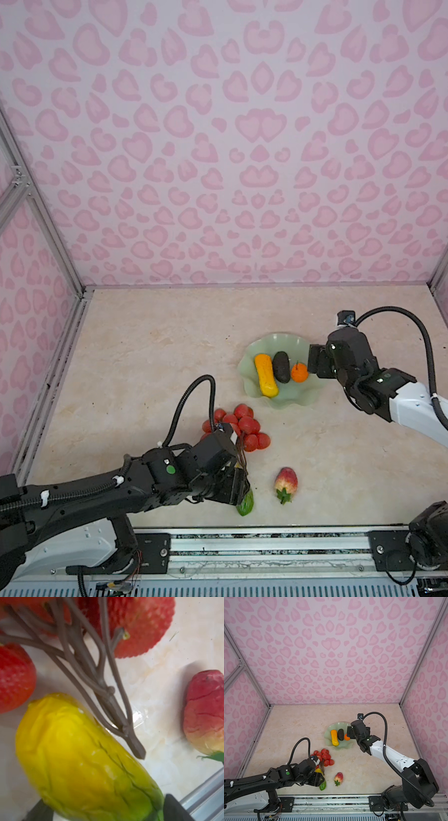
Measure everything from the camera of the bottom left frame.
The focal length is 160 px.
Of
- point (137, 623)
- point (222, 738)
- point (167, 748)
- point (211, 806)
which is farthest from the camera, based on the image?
point (211, 806)

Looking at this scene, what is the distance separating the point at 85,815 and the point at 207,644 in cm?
16.8

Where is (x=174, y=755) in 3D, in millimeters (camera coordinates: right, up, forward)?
(59, -41, 157)

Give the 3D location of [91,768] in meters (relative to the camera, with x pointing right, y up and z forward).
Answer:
(-0.009, -0.024, 0.071)

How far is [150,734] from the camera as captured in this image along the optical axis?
0.142m

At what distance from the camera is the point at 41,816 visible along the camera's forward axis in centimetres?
7.7

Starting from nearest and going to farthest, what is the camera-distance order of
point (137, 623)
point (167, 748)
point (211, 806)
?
1. point (137, 623)
2. point (167, 748)
3. point (211, 806)

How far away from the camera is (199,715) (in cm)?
12.9

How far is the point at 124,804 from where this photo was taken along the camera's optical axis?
8.0cm

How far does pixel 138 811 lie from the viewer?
8.5 cm

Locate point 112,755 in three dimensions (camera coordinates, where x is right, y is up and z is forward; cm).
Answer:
(0.0, -2.1, 7.8)

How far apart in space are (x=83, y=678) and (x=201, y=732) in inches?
4.13

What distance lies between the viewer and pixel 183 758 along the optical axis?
0.162m

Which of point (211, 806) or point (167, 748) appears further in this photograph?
point (211, 806)

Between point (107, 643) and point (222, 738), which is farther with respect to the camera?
point (222, 738)

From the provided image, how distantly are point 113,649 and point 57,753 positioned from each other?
0.046 metres

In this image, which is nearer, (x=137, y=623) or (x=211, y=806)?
(x=137, y=623)

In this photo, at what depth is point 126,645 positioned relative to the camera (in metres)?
0.069

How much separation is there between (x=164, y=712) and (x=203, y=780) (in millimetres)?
95

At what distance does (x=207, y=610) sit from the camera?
0.153 metres

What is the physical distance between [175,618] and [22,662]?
127 millimetres

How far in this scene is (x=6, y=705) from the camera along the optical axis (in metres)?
0.070

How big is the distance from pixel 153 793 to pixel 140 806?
1.2 centimetres
